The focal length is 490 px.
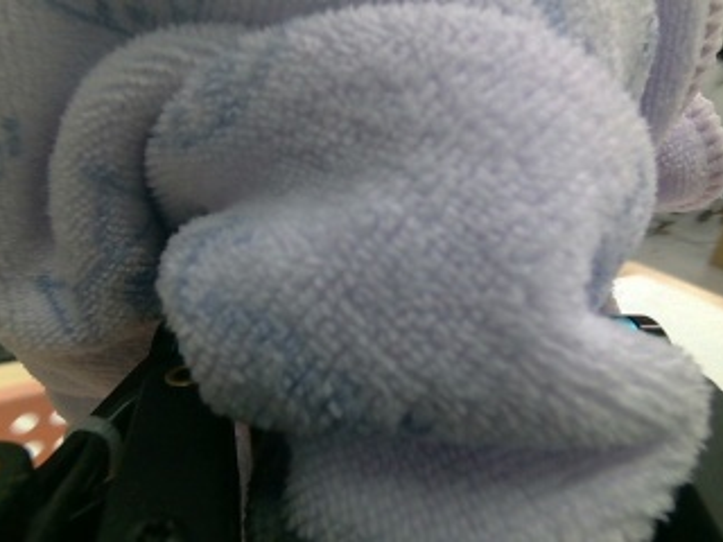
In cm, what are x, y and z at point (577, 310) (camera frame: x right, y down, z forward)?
(2.4, 0.4, 5.6)

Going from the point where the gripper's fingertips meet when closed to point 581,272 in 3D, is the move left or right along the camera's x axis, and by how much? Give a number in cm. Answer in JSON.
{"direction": "right", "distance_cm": 1.8}

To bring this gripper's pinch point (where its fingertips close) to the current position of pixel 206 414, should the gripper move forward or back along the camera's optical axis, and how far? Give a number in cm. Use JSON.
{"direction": "back", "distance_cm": 4.2}

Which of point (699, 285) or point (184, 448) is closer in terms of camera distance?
point (184, 448)

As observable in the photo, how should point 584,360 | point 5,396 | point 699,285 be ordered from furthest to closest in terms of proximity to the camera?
point 699,285
point 5,396
point 584,360

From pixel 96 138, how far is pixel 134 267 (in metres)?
0.021

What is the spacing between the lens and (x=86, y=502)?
0.065 metres

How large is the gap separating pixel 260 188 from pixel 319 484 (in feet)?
0.130

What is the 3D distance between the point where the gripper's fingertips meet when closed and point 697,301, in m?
0.679

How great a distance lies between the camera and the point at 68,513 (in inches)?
2.50

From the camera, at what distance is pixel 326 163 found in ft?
0.201

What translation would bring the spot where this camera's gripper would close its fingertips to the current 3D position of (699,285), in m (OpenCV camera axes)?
(1.702, 0.067, 2.390)

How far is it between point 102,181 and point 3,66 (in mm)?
21

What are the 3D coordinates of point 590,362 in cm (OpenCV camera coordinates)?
(2.5, 1.0, 5.4)

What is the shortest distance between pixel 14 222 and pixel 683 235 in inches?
154.85

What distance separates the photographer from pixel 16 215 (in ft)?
0.260

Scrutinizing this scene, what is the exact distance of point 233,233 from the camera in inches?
2.57

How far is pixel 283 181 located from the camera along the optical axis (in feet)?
0.212

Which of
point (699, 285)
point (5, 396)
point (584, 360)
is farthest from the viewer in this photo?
point (699, 285)

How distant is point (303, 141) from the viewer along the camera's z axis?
6.2 cm

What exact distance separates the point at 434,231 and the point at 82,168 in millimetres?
55

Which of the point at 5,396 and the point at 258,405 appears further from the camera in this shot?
the point at 5,396

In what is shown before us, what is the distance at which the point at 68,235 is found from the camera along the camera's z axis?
0.259 feet

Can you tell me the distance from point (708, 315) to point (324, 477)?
0.689m

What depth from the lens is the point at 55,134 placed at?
0.248 ft

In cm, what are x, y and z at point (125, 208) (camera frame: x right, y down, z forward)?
(-3.8, -1.0, 7.7)

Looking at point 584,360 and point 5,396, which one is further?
point 5,396
